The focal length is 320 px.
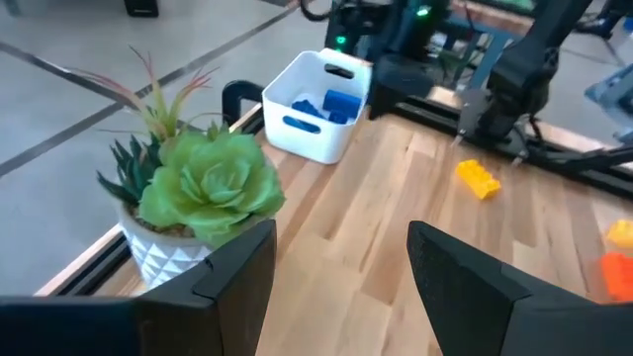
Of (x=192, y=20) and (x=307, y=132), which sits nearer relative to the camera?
(x=307, y=132)

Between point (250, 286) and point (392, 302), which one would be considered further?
point (392, 302)

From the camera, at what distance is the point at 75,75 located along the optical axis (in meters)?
2.082

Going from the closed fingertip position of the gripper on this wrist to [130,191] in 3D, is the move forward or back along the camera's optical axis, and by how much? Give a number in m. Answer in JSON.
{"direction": "forward", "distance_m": 0.122}

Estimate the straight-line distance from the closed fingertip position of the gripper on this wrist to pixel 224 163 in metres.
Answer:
0.155

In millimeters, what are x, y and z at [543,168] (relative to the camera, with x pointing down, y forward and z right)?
(-22, 568, 403)

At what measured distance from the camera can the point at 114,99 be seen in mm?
1969

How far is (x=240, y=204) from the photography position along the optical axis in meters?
0.226

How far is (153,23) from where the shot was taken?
9.189 ft

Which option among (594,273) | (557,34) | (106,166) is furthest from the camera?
(106,166)

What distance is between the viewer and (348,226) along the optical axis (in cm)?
41.4

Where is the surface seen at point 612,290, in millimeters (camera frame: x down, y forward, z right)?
(138, 400, 371)

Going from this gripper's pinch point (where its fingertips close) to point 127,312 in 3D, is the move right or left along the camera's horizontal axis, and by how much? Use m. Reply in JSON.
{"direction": "left", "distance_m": 0.031}

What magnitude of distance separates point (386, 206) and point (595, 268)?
0.956ft

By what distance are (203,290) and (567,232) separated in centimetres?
56.3

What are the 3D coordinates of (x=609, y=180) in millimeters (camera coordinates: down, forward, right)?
(-1, 546, 502)

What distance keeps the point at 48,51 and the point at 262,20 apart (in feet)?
5.888

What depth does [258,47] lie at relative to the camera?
276.1 cm

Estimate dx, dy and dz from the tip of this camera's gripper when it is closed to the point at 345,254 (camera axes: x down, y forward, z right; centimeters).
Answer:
(6.9, 27.3, 2.2)

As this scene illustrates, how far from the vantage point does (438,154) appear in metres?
0.552

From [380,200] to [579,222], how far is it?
12.35 inches

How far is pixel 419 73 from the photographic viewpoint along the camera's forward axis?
1.200 feet

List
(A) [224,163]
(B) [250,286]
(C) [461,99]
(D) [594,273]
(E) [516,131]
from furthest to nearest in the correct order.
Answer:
(C) [461,99], (E) [516,131], (D) [594,273], (A) [224,163], (B) [250,286]

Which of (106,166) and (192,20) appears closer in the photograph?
(106,166)

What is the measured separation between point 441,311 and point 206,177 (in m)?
0.186

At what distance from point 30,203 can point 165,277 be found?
62.48 inches

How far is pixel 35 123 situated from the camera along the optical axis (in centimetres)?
171.6
